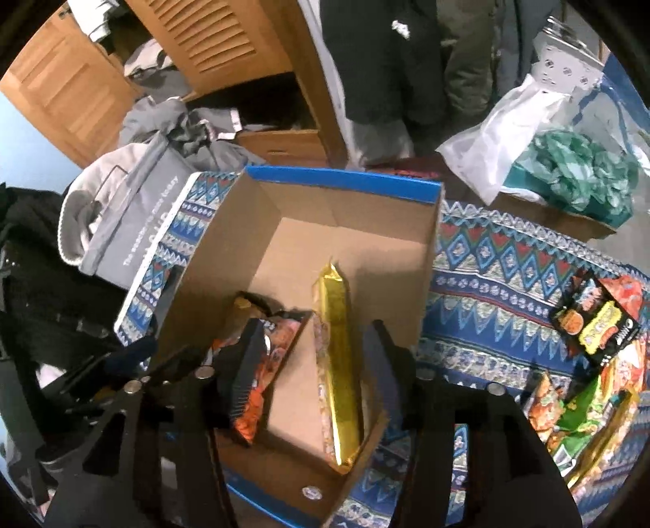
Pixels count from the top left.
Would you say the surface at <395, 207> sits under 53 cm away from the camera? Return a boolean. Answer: true
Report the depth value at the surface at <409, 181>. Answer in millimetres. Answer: It's roughly 195 mm from the lens.
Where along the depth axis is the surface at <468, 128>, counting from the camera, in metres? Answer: I'd estimate 0.337 m.
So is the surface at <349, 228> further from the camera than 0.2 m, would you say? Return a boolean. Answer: true
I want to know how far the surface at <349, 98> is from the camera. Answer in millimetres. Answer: Depth: 411 mm.
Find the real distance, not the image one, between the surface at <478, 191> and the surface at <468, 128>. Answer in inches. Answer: The distance is about 4.7 in.
